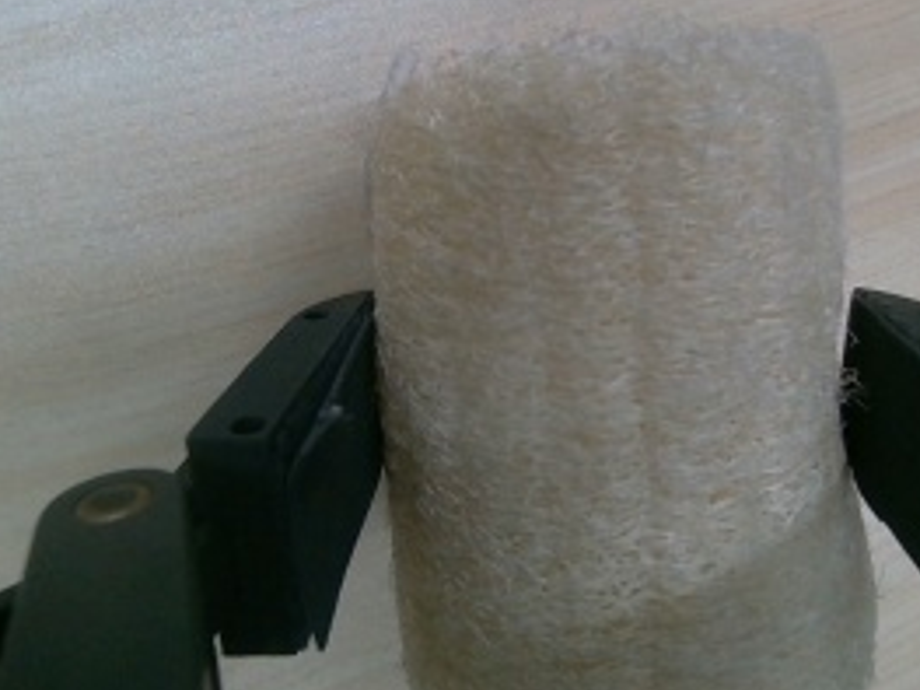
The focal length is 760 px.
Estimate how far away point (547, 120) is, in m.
0.062
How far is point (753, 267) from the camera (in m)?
0.065
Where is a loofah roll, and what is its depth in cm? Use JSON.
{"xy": [613, 383], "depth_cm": 6.5}
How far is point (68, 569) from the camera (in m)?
0.057
